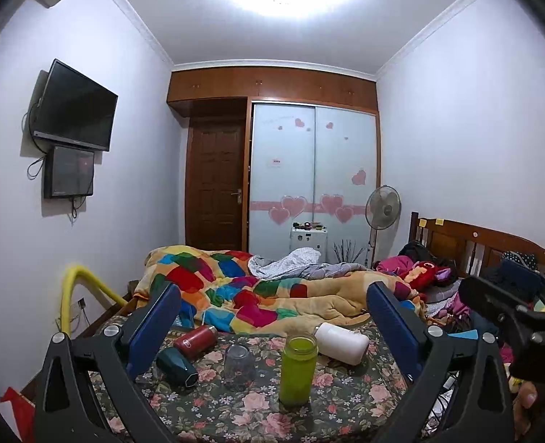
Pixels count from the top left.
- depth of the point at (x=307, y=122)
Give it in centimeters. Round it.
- I'd say 234 centimeters.
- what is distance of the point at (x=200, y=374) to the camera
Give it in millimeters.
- I'd estimate 425 millimeters.
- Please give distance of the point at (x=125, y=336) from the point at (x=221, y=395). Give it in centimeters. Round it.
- It's about 45 centimeters.
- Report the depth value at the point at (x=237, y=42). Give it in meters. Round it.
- Its depth is about 1.76 meters.
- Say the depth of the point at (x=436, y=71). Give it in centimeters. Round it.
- It's about 112 centimeters away.
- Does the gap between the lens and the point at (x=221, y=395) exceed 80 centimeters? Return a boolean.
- False
